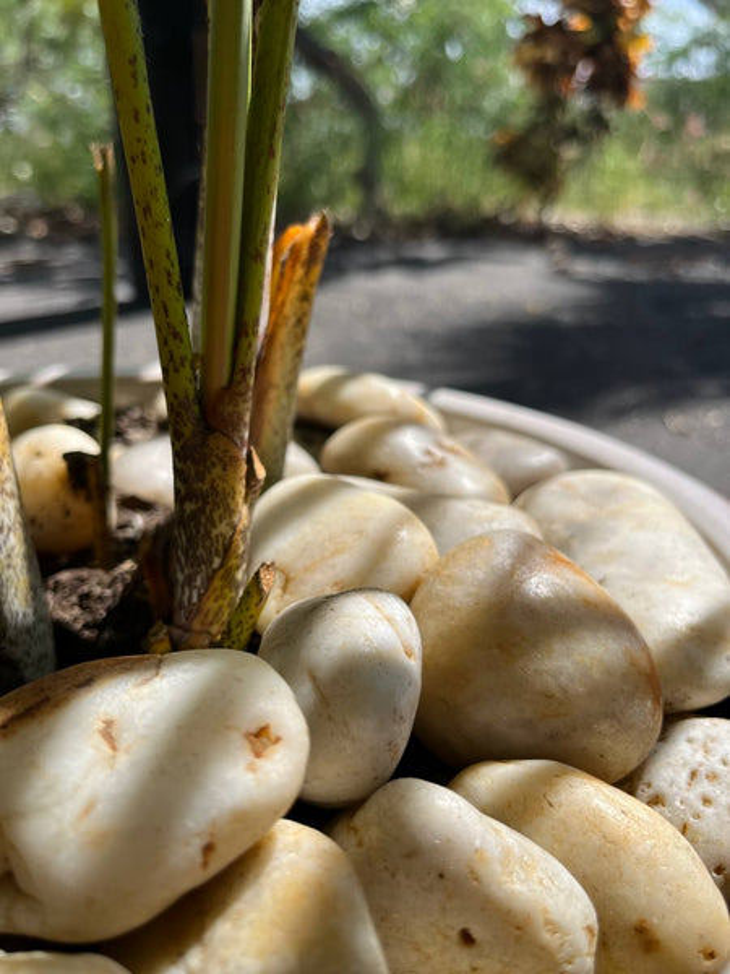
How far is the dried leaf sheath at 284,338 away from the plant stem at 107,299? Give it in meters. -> 0.060
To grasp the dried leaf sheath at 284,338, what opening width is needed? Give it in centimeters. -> 1.3
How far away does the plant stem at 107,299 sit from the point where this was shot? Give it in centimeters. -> 46.7
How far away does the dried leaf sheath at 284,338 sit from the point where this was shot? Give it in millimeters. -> 492
